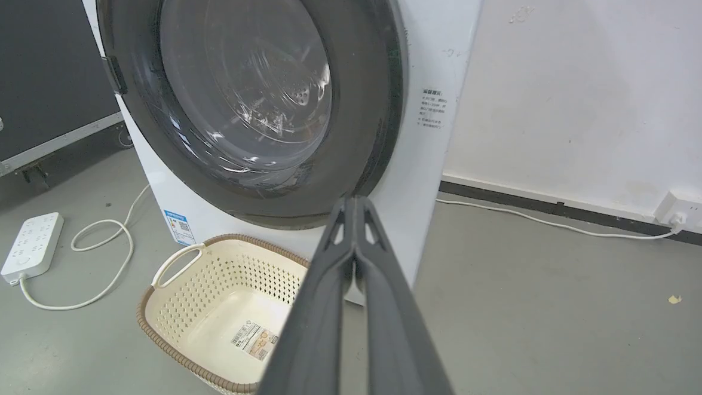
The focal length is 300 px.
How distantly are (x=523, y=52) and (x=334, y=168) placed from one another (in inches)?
25.47

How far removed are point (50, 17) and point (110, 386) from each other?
3.525 ft

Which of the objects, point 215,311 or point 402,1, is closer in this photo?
point 402,1

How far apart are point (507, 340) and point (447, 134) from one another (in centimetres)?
49.7

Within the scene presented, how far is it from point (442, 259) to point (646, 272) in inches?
21.37

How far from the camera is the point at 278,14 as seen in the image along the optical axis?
1.218 ft

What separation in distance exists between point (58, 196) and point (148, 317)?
85.1 cm

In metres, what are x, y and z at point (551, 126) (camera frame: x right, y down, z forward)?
(0.551, -0.193, 0.792)

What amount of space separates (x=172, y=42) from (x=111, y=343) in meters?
0.592

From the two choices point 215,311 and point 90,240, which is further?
point 90,240

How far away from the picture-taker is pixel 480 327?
0.634 metres

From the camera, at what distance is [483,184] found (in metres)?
0.954

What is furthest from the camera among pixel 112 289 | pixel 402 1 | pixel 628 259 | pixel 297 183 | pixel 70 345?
pixel 628 259

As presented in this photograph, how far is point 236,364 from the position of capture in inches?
21.66

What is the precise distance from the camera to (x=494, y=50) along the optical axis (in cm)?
74.7

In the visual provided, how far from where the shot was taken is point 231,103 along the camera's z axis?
19.47 inches

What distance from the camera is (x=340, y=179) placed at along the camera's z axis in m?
0.413

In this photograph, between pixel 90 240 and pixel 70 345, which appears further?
pixel 90 240

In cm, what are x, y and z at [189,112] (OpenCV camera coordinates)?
(-28.5, -15.0, 50.4)

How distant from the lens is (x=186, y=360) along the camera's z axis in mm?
415

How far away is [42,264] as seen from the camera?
0.697m

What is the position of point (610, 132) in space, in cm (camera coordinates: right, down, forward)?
(68.8, -17.1, 75.3)

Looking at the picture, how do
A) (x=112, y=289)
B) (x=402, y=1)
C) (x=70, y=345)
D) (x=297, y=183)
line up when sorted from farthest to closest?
1. (x=112, y=289)
2. (x=70, y=345)
3. (x=297, y=183)
4. (x=402, y=1)
